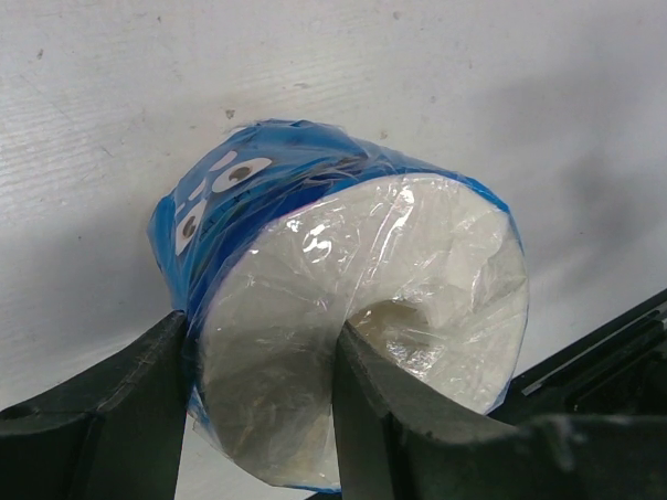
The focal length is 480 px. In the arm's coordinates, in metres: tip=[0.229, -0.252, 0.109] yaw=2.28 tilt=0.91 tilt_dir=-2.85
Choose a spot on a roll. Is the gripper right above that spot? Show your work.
Roll: pixel (340, 232)
Going straight down, the gripper lands at: (261, 325)
Offset right in the picture ≈ 0.009 m
Offset up in the picture ≈ 0.029 m
Picture right, in the arm's axes = (cos(yaw), sin(yaw)) = (cos(2.28), sin(2.28)) = (-0.651, 0.759)
Picture up, in the arm's axes = (-sin(yaw), cos(yaw)) = (-0.759, -0.651)
Move = offset right × picture right + offset up × picture up = 0.009 × (-0.651, 0.759) + 0.029 × (-0.759, -0.651) = (-0.028, -0.012) m
Goal = tip + move = (0.229, -0.252) + (-0.028, -0.012) = (0.201, -0.264) m
Distance to move = √((-0.028)² + (-0.012)²) = 0.030 m
Lined up (within 0.02 m)? 0.030 ≥ 0.02, so no
